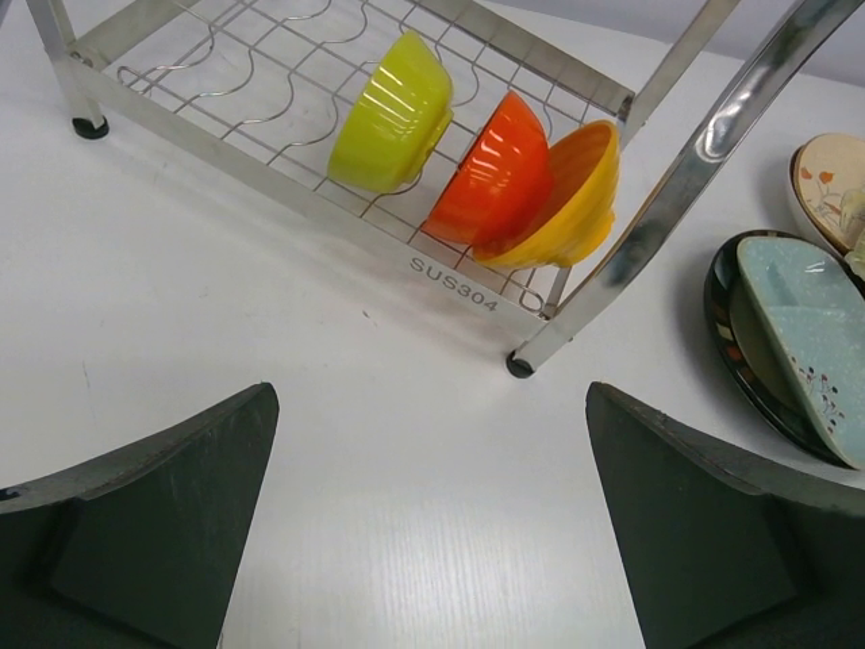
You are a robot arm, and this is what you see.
Given the plate seen at x=737, y=331 and the orange bowl seen at x=496, y=189, which one is closer to the end-effector's fingertips?
the orange bowl
To the gripper's fingertips, which is closer: the yellow bowl seen at x=400, y=115 or the rack seen at x=250, y=84?
the yellow bowl
